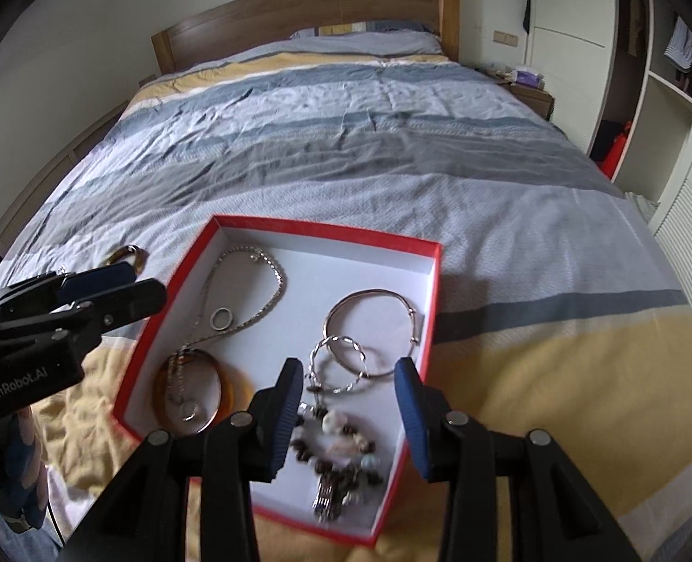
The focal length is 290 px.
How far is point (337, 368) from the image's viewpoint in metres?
0.19

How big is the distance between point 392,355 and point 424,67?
108.6 centimetres

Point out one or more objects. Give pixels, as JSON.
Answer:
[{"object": "twisted silver bangle", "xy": [341, 363]}, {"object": "beaded bracelet", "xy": [343, 447]}]

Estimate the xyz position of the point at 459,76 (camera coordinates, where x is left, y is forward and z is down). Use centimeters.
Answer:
(-36.8, 70.7, -67.8)

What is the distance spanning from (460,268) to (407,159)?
19.1 centimetres

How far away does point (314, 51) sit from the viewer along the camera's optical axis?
1.01 meters

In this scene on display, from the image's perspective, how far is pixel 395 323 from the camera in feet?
0.68

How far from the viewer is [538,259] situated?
8.71 inches

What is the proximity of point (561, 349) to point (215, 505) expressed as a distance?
0.752 feet

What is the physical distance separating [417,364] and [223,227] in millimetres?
210

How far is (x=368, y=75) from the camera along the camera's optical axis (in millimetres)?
725

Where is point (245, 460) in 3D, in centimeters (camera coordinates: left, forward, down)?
(2.7, 6.1, 4.6)

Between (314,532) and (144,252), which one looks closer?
(314,532)

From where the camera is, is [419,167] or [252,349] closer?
[252,349]

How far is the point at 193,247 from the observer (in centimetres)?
22.8

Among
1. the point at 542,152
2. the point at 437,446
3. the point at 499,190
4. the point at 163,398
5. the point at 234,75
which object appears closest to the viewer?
the point at 437,446

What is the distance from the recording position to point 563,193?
28.8cm

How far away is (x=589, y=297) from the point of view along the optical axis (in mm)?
189
